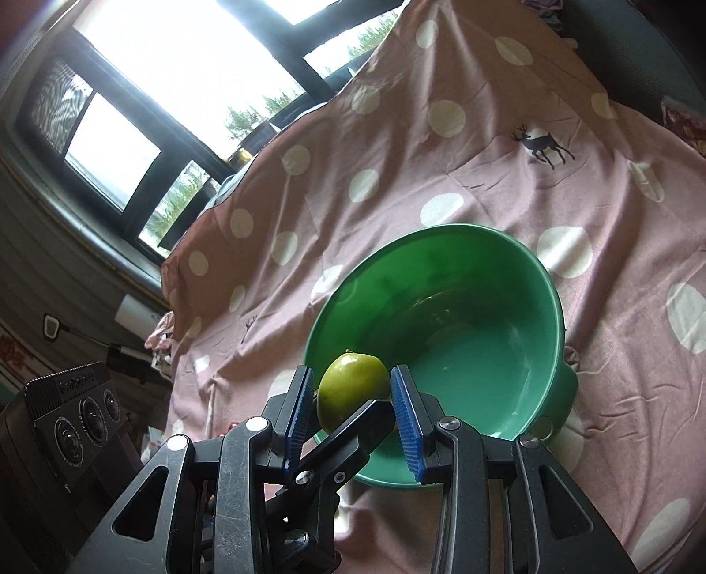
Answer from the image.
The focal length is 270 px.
Prompt: Say which is nearer to the lens: the green fruit at column 349, row 384 or the bowl at column 441, row 230. Answer in a sentence.
Response: Between the green fruit at column 349, row 384 and the bowl at column 441, row 230, the one more in the foreground is the green fruit.

Prompt: Say which is nearer to the lens: pixel column 530, row 364 or pixel column 328, row 217. Answer in a sentence.
Response: Between pixel column 530, row 364 and pixel column 328, row 217, the one more in the foreground is pixel column 530, row 364.

Prompt: Say which is nearer to the lens: pixel column 276, row 224 or pixel column 387, row 432. Answer in a sentence.
Response: Between pixel column 276, row 224 and pixel column 387, row 432, the one more in the foreground is pixel column 387, row 432.

Prompt: Say which is nearer to the lens: pixel column 362, row 288 or pixel column 189, row 101. Answer in a sentence.
Response: Between pixel column 362, row 288 and pixel column 189, row 101, the one more in the foreground is pixel column 362, row 288.

Prompt: Is the gap between the camera and pixel column 314, row 334 smaller than 10 cm?
Response: No.

Prompt: I'm wondering how far the green fruit at column 349, row 384 is from the bowl at column 441, row 230. Answer in a sentence.
Response: A straight line from the bowl at column 441, row 230 to the green fruit at column 349, row 384 would be 16.0 cm long.

